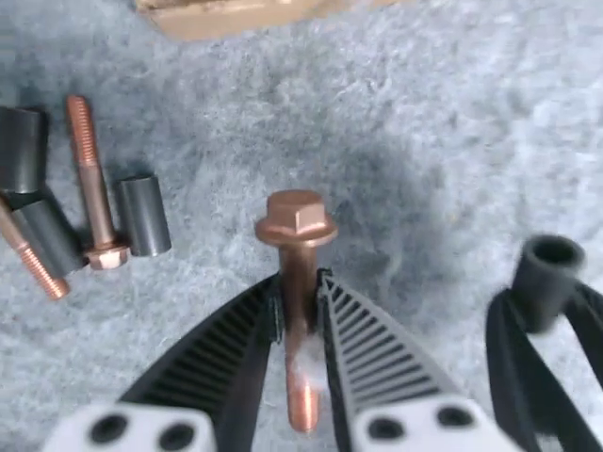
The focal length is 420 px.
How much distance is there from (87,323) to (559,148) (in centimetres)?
23.8

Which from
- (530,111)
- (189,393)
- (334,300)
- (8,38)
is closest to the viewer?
(189,393)

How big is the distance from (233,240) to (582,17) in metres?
0.187

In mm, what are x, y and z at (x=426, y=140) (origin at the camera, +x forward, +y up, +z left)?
(196, 39, -57)

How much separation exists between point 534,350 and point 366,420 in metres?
0.086

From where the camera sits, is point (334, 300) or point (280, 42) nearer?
point (334, 300)

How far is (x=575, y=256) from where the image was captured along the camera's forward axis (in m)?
0.130

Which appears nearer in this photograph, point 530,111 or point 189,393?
point 189,393

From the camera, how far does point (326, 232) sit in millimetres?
117

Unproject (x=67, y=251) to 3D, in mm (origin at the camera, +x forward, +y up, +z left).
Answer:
(183, -11, 101)

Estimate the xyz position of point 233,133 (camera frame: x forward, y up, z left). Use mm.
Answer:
(189, 41, 31)

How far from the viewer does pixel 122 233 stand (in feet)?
0.624

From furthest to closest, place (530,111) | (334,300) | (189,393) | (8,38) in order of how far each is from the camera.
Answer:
(530,111) → (8,38) → (334,300) → (189,393)

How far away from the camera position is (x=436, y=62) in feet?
0.617

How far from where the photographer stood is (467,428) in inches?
2.85

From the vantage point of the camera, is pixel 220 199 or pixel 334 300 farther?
pixel 220 199

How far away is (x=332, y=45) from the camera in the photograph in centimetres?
18.4

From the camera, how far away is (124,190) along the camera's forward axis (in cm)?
17.7

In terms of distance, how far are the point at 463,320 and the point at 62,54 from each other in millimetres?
221

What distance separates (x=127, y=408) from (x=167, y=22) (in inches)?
4.76

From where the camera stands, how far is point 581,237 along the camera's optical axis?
0.212 m

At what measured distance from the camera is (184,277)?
0.201 metres

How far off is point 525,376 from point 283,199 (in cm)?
9.3
